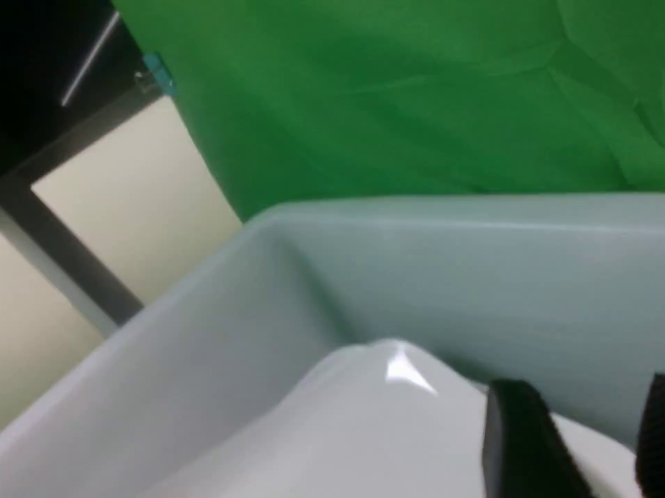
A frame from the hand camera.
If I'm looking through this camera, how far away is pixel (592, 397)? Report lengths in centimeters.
I'd say 32.1 centimeters.

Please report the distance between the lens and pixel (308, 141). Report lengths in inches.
That's 15.9 inches.

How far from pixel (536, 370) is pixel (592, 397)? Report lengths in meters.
That's roughly 0.032 meters.

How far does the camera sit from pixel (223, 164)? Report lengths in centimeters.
49.5 centimeters or so.

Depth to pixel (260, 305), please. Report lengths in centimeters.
It's about 44.3 centimeters away.

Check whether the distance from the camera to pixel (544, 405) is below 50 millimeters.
nope

